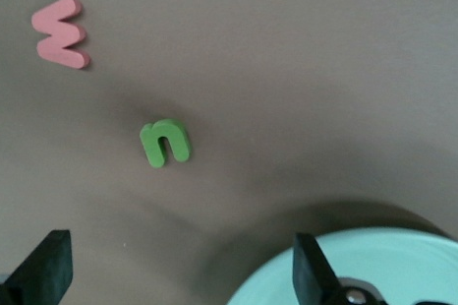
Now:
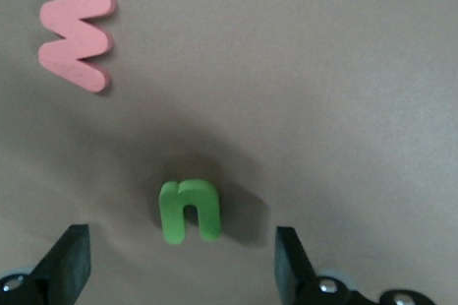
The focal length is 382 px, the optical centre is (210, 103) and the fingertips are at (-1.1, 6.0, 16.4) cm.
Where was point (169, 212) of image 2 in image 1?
[149, 144]
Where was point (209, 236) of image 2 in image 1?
[181, 156]
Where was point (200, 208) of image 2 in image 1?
[171, 138]
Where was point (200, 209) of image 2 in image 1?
[170, 138]
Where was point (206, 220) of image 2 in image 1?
[177, 146]
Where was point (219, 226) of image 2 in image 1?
[188, 150]
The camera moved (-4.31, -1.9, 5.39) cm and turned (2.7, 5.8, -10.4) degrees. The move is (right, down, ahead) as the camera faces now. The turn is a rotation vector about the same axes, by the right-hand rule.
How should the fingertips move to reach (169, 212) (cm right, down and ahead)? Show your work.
Same point in image 1: (149, 144)
Lens distortion: small
Corrected for the turn = (149, 144) rotated by (-2.7, -5.8, 10.4) degrees = (100, 148)
Parallax in x = 100 − 169 = -69 px
Pixels from centre = 100 − 210 = -110 px
Depth = (focal length × move right − pixels from centre × move ahead) ÷ parallax = (382 × (-4.31) − (-110) × 5.39) ÷ (-69) = (-1646.42 − (-592.9)) ÷ (-69) = -1053.52 ÷ (-69) = 15.3 cm
Right of the camera = (x − centre x) × depth ÷ focal length = (169 − 210) × 15.3 ÷ 382 = -1.6 cm
Down from the camera = (y − centre y) × depth ÷ focal length = (212 − 103) × 15.3 ÷ 382 = 4.4 cm
Offset = (right, down, depth) − fingertips = (-1.6, 4.4, 15.3) − (-1.1, 6.0, 16.4) = (-0.5, -1.6, -1.1) cm
Between the fingers? maybe
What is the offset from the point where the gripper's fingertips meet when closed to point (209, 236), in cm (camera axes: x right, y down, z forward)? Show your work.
Same point in image 1: (181, 156)
Lens distortion: small
Corrected for the turn = (181, 156) rotated by (-2.7, -5.8, 10.4) degrees = (131, 165)
Parallax in x = 131 − 209 = -78 px
Pixels from centre = 131 − 210 = -79 px
Depth = (focal length × move right − pixels from centre × move ahead) ÷ parallax = (382 × (-4.31) − (-79) × 5.39) ÷ (-78) = (-1646.42 − (-425.81)) ÷ (-78) = -1220.61 ÷ (-78) = 15.6 cm
Right of the camera = (x − centre x) × depth ÷ focal length = (209 − 210) × 15.6 ÷ 382 = 0.0 cm
Down from the camera = (y − centre y) × depth ÷ focal length = (236 − 103) × 15.6 ÷ 382 = 5.4 cm
Offset = (right, down, depth) − fingertips = (0.0, 5.4, 15.6) − (-1.1, 6.0, 16.4) = (1.1, -0.6, -0.8) cm
Between the fingers? yes
